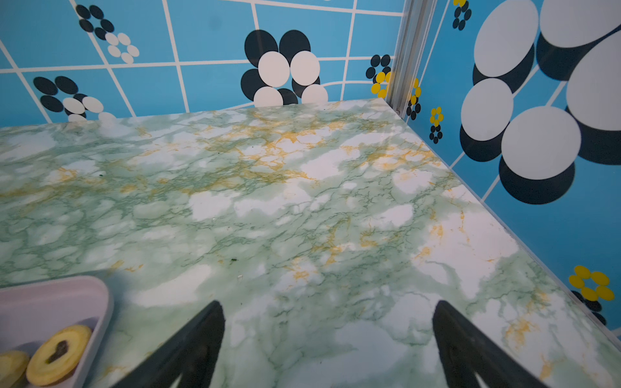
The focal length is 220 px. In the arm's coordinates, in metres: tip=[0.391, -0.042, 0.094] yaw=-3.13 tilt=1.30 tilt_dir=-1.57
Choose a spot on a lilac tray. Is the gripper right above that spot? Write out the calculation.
Lilac tray: at (70, 309)
Going straight down, the gripper lands at: (318, 362)
Error right in the image: about -0.186 m
Error up in the image: about 0.026 m
Image right, in the arm's axes = (cos(yaw), sin(yaw)) = (cos(-3.13), sin(-3.13)) = (-1.000, -0.012)
Image up, in the arm's axes = (-sin(yaw), cos(yaw)) = (0.012, -1.000)
Move = error right * image right + error up * image up = -0.186 * (-1.000, -0.012) + 0.026 * (0.012, -1.000) = (0.186, -0.024) m
Goal = tip + move = (0.391, -0.042) + (0.186, -0.024) = (0.577, -0.066) m
Distance to move = sqrt(0.186^2 + (-0.024)^2) = 0.188 m
Lined up (within 0.02 m)? 0.188 >= 0.02, so no
